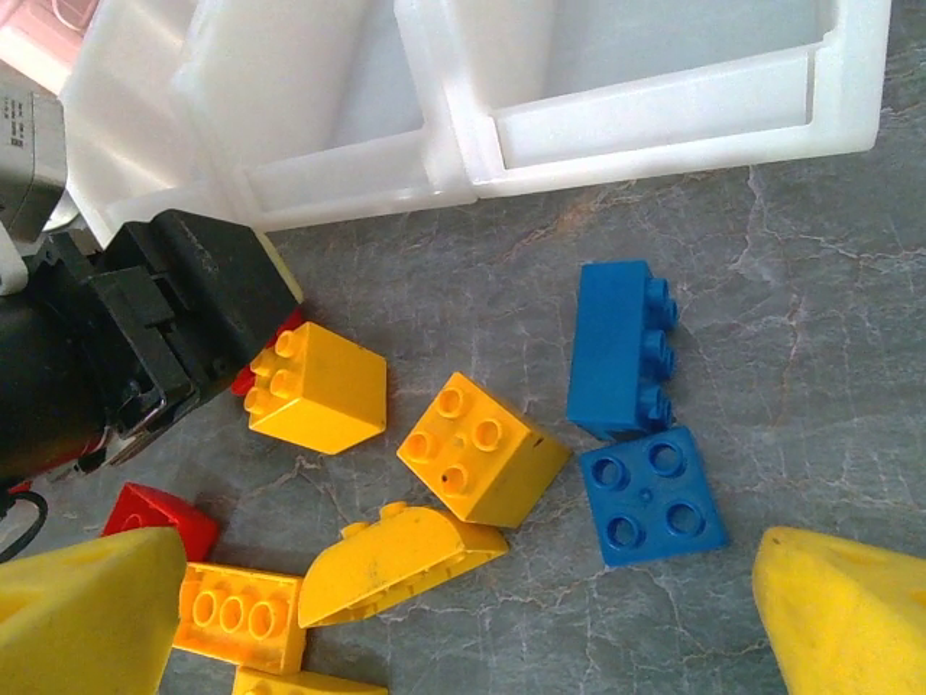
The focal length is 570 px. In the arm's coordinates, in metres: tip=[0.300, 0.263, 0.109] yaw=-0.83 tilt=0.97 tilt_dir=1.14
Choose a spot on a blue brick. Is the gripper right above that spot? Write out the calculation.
Blue brick: pixel (654, 513)
Spot straight below the gripper: (605, 567)
Gap right in the picture ≈ 0.015 m
Gap up in the picture ≈ 0.012 m
Picture right, in the arm's axes = (cos(yaw), sin(yaw)) = (cos(-0.83), sin(-0.83)) = (0.675, -0.738)
Picture up, in the arm's axes = (-sin(yaw), cos(yaw)) = (0.738, 0.675)
Move = gap right × picture right + gap up × picture up = 0.015 × (0.675, -0.738) + 0.012 × (0.738, 0.675) = (0.019, -0.003) m
Target = tip + move = (0.300, 0.263) + (0.019, -0.003) = (0.319, 0.260) m
Distance to move = √(0.019² + (-0.003)²) = 0.019 m
Lined up (within 0.02 m)? 0.019 < 0.02, so yes
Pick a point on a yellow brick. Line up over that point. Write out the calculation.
Yellow brick: pixel (481, 455)
Spot straight below the gripper: (605, 567)
Gap right in the picture ≈ -0.026 m
Gap up in the picture ≈ 0.029 m
Picture right, in the arm's axes = (cos(yaw), sin(yaw)) = (cos(-0.83), sin(-0.83)) = (0.675, -0.738)
Picture up, in the arm's axes = (-sin(yaw), cos(yaw)) = (0.738, 0.675)
Move = gap right × picture right + gap up × picture up = -0.026 × (0.675, -0.738) + 0.029 × (0.738, 0.675) = (0.004, 0.039) m
Target = tip + move = (0.300, 0.263) + (0.004, 0.039) = (0.304, 0.302) m
Distance to move = √(0.004² + 0.039²) = 0.039 m
Already lined up (within 0.02 m)? 0.039 ≥ 0.02, so no
